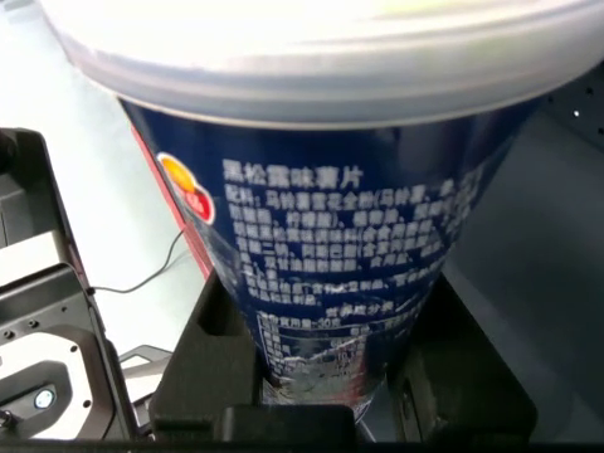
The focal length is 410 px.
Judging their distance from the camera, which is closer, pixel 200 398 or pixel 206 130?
pixel 206 130

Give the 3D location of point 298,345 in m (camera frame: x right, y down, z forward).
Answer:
(-0.001, 0.021, 0.073)

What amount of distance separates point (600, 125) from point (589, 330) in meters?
0.149

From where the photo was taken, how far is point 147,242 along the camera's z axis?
1.180m

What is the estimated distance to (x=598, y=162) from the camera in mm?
315

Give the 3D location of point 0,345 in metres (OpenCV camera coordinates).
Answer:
(-0.312, 0.123, 0.413)

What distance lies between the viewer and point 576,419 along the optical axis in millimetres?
230

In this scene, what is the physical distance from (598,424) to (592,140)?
196 millimetres

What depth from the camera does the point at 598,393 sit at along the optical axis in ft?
0.779

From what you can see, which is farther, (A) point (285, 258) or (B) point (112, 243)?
(B) point (112, 243)

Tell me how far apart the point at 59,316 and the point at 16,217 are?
13.9 cm

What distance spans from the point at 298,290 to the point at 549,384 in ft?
0.792

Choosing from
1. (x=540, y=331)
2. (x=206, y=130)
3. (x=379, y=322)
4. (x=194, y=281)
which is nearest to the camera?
(x=206, y=130)

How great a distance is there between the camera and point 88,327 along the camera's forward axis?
43.2 centimetres

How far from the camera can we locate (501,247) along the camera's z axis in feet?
0.944

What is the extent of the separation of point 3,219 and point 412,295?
0.554 m

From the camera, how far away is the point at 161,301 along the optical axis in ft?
3.634

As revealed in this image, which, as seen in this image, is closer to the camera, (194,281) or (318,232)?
(318,232)

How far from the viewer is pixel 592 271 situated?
0.908 feet

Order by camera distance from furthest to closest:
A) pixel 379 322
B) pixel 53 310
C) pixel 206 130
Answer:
pixel 53 310 → pixel 379 322 → pixel 206 130

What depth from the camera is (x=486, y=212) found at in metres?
0.304

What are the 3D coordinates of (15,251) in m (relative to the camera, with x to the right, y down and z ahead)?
(-0.322, 0.028, 0.449)
